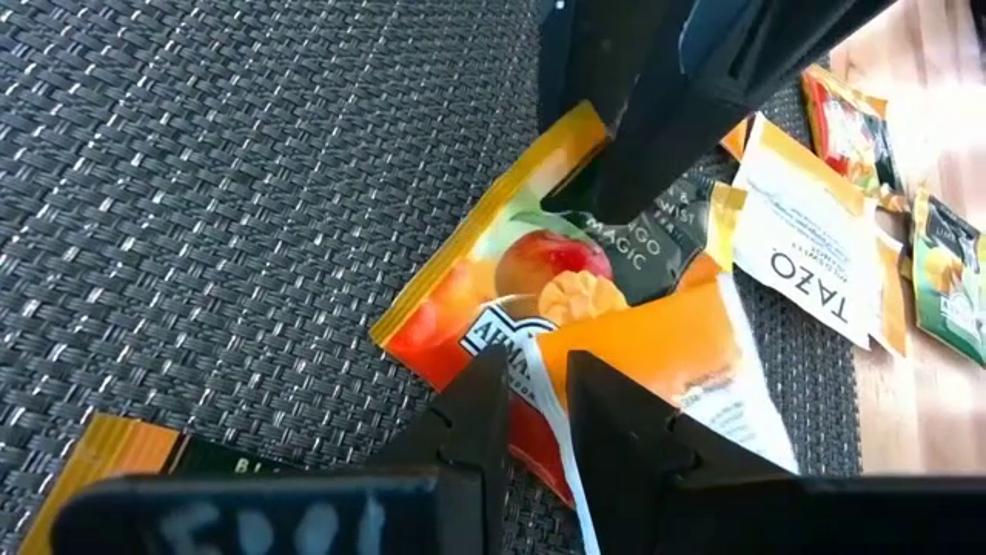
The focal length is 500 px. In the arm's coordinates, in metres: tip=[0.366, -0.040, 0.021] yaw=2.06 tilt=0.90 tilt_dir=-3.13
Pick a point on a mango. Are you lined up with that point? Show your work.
Mango: pixel (524, 285)
Where the gripper would land if lowered straight down: (543, 369)
Gap right in the picture ~ -0.005 m
Gap up in the picture ~ 0.018 m
Picture right, in the arm's axes = (cos(yaw), sin(yaw)) = (cos(2.06), sin(2.06)) = (-0.470, 0.883)
Picture up, in the arm's axes = (-sin(yaw), cos(yaw)) = (-0.883, -0.470)
Move = gap right * picture right + gap up * picture up = -0.005 * (-0.470, 0.883) + 0.018 * (-0.883, -0.470) = (-0.014, -0.013) m
Target = tip + move = (0.366, -0.040) + (-0.014, -0.013) = (0.352, -0.053) m
Distance to move = sqrt((-0.014)**2 + (-0.013)**2) = 0.019 m
Lined up (within 0.02 m)? 0.019 < 0.02, so yes
